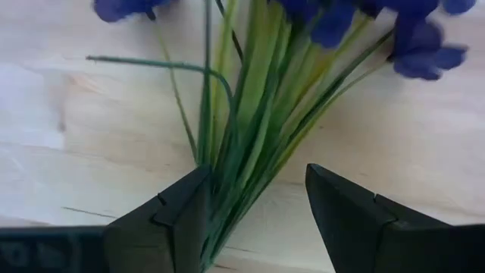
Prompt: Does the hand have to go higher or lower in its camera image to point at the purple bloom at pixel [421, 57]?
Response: Up.

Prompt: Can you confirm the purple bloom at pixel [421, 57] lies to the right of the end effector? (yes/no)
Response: Yes.

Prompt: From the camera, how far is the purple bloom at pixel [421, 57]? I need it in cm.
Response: 9.1 cm.

